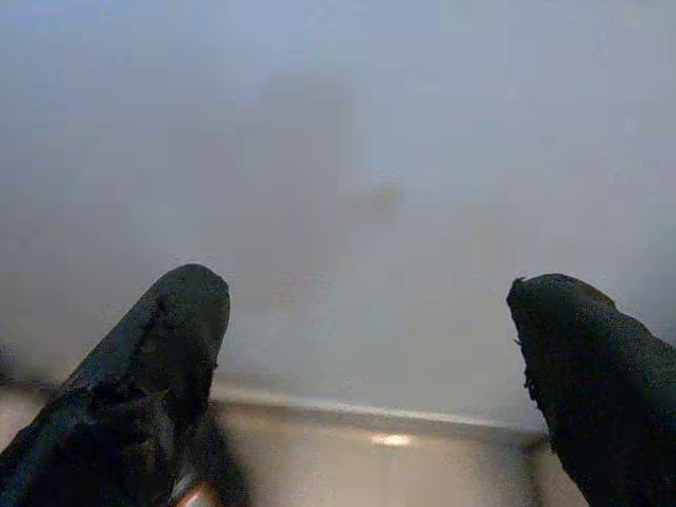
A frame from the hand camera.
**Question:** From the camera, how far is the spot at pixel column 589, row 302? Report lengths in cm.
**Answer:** 8.1cm

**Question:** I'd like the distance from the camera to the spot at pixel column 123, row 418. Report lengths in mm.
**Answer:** 60mm

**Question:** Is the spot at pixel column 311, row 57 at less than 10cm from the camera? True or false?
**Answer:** False

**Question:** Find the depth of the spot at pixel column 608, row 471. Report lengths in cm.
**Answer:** 6.6cm

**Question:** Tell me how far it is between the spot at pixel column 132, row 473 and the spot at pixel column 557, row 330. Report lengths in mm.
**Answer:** 76mm

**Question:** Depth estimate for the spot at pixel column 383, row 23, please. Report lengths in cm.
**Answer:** 19.2cm

